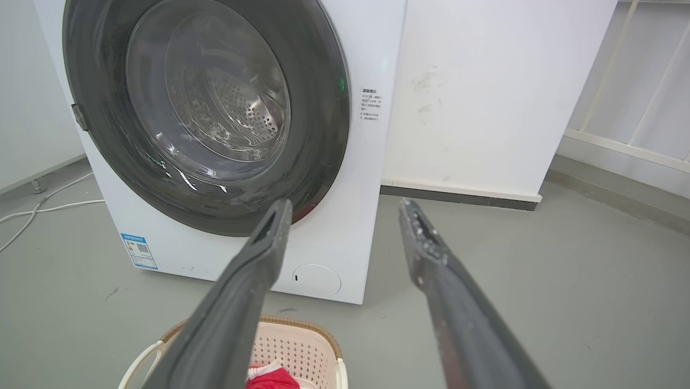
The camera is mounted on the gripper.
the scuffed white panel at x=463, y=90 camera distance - 92.7 centimeters
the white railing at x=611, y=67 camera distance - 108.0 centimeters
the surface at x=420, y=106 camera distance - 98.1 centimeters
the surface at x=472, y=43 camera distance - 85.3 centimeters
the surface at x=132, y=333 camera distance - 59.0 centimeters
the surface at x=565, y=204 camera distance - 115.6 centimeters
